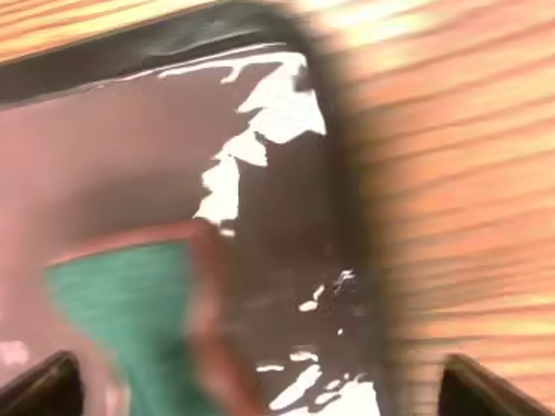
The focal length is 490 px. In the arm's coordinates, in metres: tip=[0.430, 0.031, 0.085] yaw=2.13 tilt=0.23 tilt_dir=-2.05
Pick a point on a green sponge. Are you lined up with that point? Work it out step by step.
Green sponge: at (119, 290)
Going straight down, the gripper lands at: (288, 240)
Offset right in the picture ≈ -0.066 m
Offset up in the picture ≈ -0.023 m
Picture right, in the arm's axes = (cos(yaw), sin(yaw)) = (cos(2.13), sin(2.13)) = (-0.531, 0.848)
Picture up, in the arm's axes = (-sin(yaw), cos(yaw)) = (-0.848, -0.531)
Move = offset right · picture right + offset up · picture up = -0.066 · (-0.531, 0.848) + (-0.023) · (-0.848, -0.531) = (0.055, -0.044) m
New position = tip + move = (0.430, 0.031) + (0.055, -0.044) = (0.485, -0.013) m
Distance to move = √(0.055² + (-0.044)²) = 0.070 m
Lined up (within 0.02 m)? 0.070 ≥ 0.02, so no
